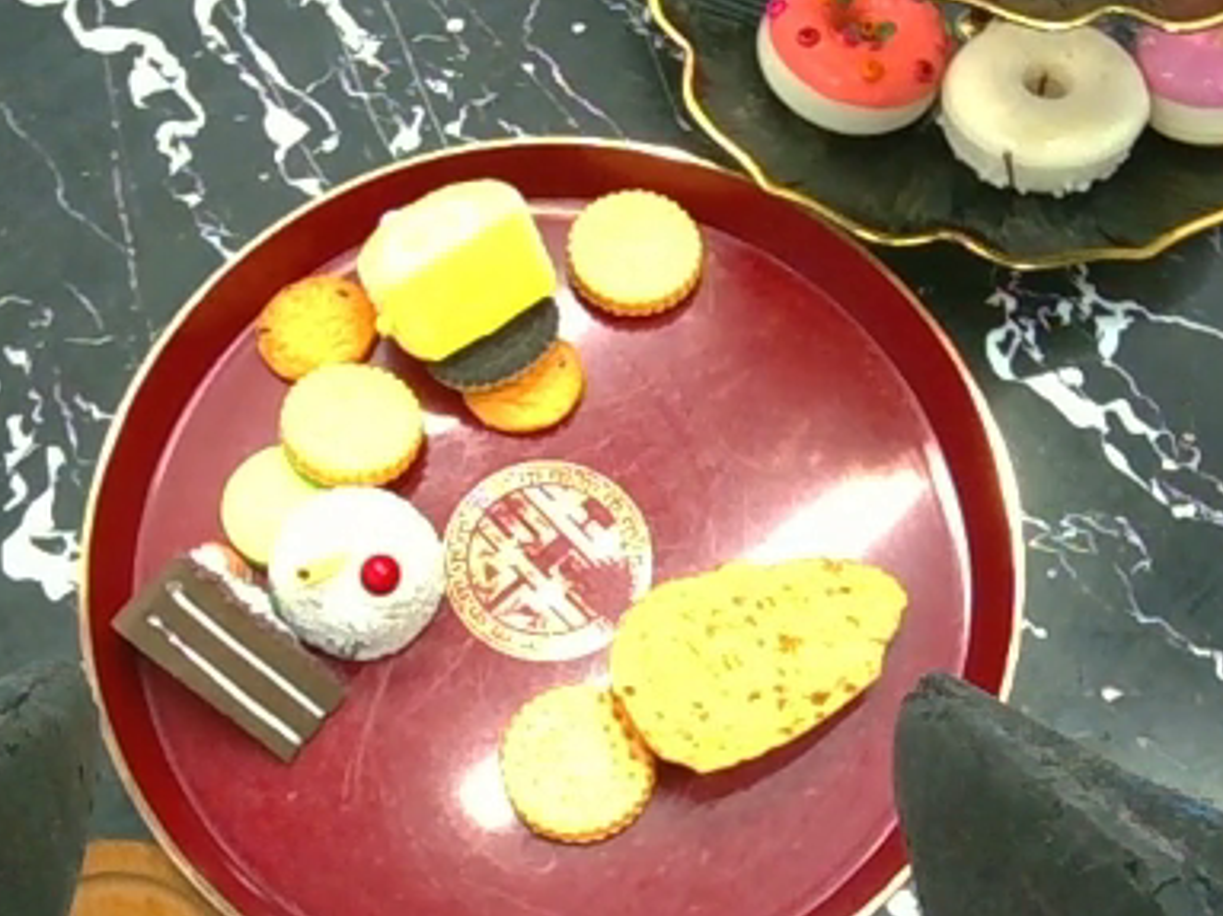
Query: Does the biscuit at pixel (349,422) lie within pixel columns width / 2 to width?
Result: no
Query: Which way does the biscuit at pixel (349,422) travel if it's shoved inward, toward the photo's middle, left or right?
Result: right
